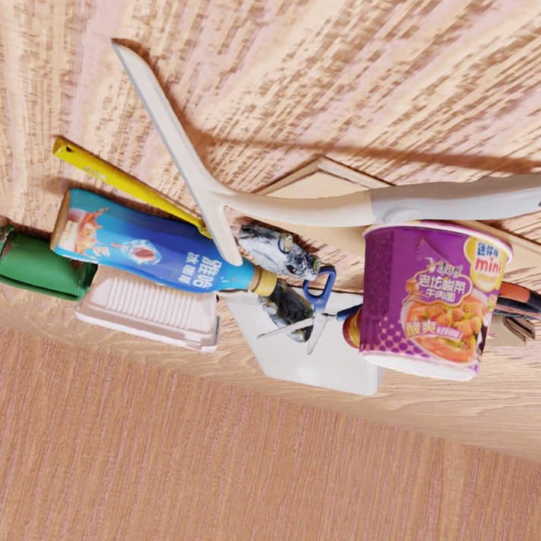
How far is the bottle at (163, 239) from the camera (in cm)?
66.9
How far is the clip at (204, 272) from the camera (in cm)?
73.4
